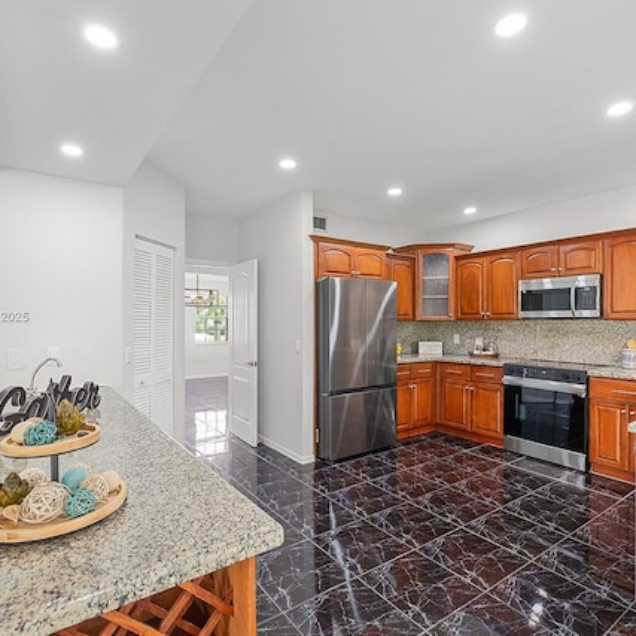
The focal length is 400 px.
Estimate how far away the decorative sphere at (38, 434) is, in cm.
122.1
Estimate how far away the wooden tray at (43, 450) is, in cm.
118.9
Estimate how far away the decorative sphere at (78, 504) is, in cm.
95.5
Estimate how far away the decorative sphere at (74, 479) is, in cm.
103.0
